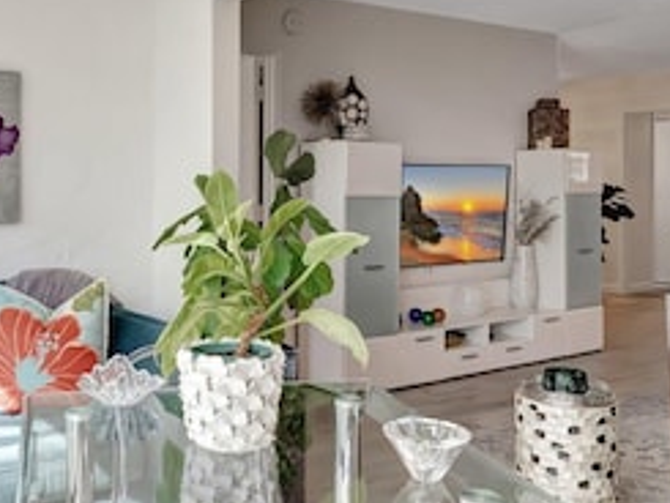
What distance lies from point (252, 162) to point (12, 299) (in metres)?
1.97

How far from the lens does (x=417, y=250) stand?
18.4 feet

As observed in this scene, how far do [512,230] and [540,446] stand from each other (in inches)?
129

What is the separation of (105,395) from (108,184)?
2099 mm

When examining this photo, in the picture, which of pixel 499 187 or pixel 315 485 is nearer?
pixel 315 485

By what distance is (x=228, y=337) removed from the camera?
1.72 meters

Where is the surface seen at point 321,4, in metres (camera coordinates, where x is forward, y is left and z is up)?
(5.11, 0.11, 1.55)

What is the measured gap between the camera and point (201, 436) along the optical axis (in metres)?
1.69

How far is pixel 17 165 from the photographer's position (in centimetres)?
340

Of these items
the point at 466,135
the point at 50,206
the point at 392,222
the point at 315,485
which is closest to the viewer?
the point at 315,485

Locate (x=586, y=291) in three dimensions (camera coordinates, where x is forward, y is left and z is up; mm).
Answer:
(6518, -1781, -275)

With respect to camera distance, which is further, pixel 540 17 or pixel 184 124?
pixel 540 17

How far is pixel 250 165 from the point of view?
4.62 m

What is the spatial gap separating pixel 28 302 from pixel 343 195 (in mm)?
2280

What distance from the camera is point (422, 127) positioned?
5.75 meters

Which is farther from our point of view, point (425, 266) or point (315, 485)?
point (425, 266)

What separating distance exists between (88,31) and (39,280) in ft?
3.89

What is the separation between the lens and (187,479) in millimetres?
1568

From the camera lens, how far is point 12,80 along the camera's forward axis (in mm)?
3356

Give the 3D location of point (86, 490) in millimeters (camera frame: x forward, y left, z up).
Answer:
(1491, 468, -448)

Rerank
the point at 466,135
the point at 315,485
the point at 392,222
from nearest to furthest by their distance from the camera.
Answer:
1. the point at 315,485
2. the point at 392,222
3. the point at 466,135

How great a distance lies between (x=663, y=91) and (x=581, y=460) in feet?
22.7

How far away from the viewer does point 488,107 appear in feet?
20.2
